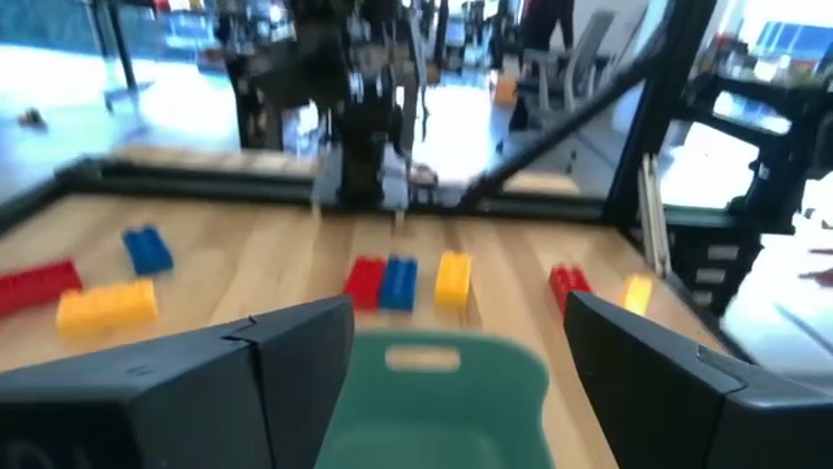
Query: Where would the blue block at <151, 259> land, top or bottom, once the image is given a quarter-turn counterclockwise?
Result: bottom
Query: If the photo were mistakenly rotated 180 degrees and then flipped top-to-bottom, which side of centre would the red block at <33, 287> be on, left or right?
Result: right
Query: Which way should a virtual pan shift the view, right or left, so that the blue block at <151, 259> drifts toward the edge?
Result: right
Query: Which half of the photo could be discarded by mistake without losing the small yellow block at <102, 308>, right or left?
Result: right
